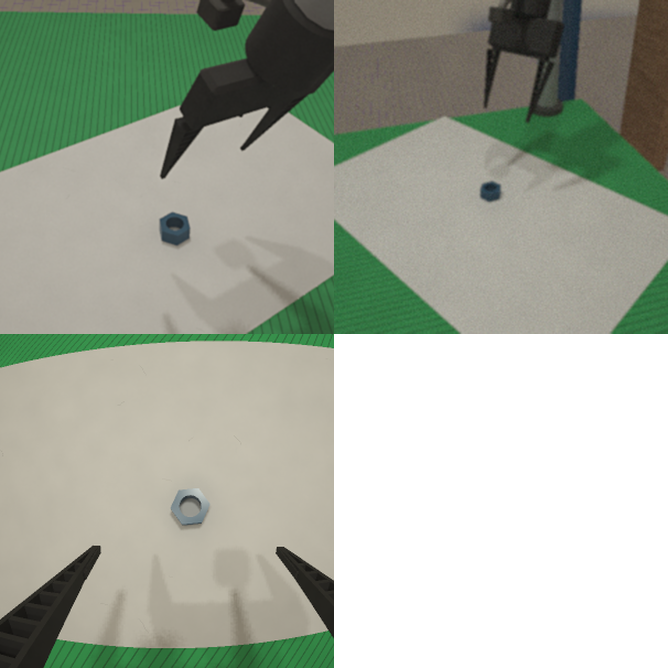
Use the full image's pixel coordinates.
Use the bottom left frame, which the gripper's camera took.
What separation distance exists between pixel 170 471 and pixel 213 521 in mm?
79

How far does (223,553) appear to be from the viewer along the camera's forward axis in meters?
0.315

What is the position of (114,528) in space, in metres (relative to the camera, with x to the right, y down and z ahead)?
(-0.064, 0.034, 0.330)

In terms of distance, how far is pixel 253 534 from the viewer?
31.5 centimetres

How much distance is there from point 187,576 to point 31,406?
0.326 m

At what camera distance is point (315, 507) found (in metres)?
0.313

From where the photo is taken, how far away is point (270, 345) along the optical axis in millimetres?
352

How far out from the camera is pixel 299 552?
30.7 centimetres

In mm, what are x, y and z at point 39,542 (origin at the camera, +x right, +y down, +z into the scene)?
(-166, 57, 335)

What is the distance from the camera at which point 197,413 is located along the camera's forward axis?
0.344 m

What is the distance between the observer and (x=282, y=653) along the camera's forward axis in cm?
29.0

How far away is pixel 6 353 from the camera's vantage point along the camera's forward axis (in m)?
0.393

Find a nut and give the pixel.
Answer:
(190, 494)
